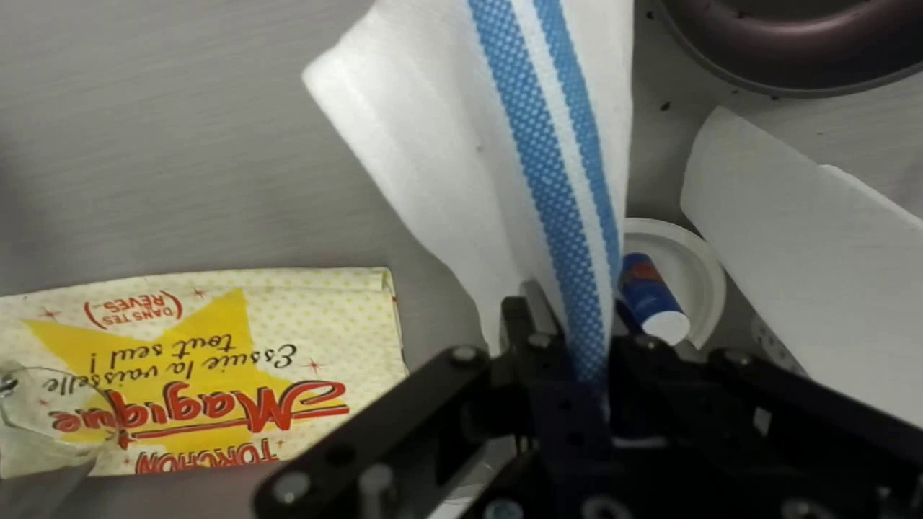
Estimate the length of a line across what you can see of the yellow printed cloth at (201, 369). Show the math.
Physical span ≈ 37.8 cm
Edge pixels: (41, 385), (400, 351)
Span in the image = √((400 - 41)² + (385 - 351)²) = 361 px
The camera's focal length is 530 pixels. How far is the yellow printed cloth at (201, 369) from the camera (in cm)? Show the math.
Depth = focal length · physical span / span in the image = 530 · 37.8 / 361 = 55.5 cm
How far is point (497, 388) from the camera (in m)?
0.119
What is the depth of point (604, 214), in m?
0.139
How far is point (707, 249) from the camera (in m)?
0.481
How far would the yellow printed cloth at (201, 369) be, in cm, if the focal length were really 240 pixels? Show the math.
Depth = focal length · physical span / span in the image = 240 · 37.8 / 361 = 25.1 cm
